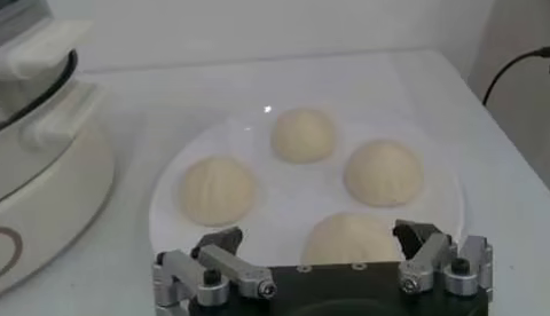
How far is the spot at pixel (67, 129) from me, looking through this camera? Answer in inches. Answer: 12.8in
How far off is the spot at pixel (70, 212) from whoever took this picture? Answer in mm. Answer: 390mm
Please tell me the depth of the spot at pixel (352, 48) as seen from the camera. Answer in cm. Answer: 68.7cm
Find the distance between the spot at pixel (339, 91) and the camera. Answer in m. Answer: 0.593m
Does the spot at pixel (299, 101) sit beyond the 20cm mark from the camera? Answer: Yes
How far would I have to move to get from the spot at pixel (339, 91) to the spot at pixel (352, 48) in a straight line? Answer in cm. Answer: 14.1cm
